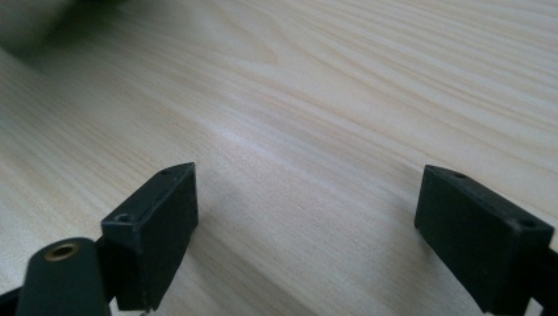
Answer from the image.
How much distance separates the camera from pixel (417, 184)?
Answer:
approximately 111 millimeters
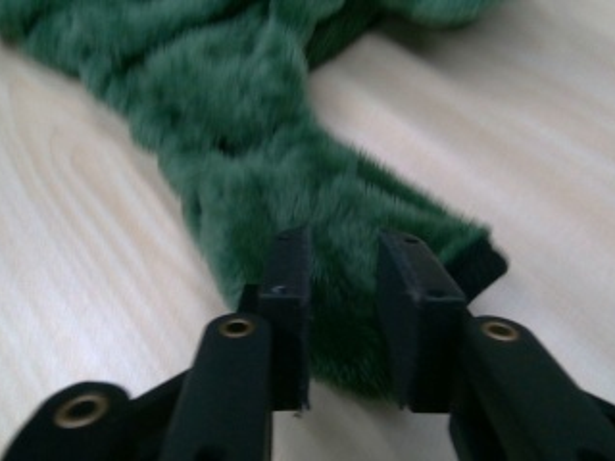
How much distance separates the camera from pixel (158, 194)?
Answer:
approximately 148 millimeters
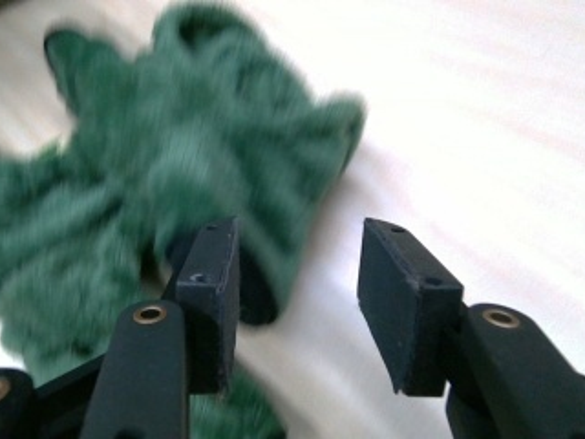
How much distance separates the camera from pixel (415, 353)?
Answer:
approximately 75 millimeters
